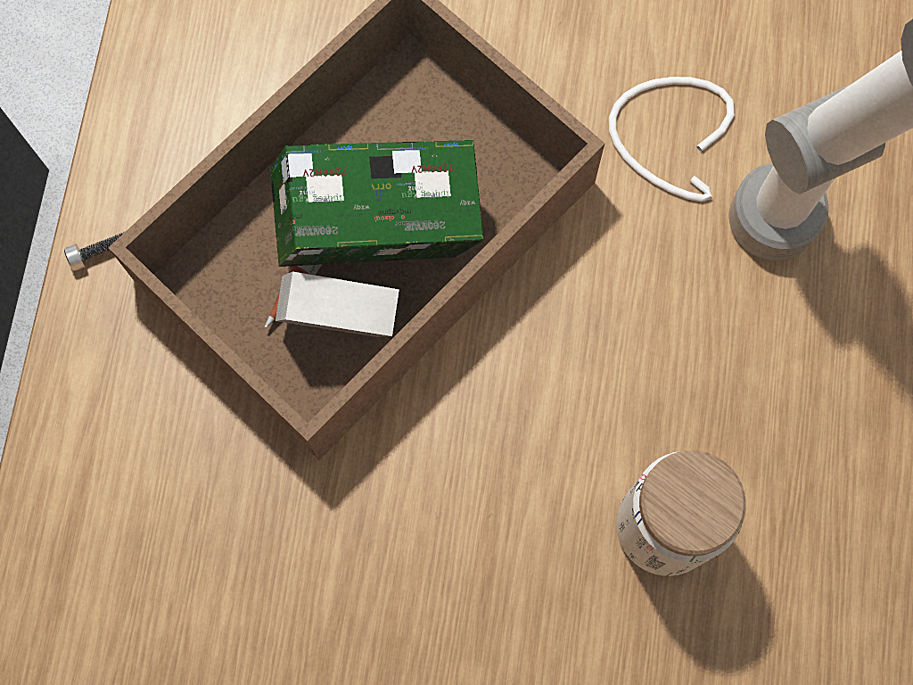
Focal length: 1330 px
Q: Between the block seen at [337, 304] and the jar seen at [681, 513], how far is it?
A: ~27.9 cm
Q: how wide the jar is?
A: ~6.8 cm
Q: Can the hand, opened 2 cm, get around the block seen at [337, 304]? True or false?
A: False
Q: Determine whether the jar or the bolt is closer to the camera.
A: The jar
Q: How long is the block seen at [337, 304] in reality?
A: ~8.3 cm
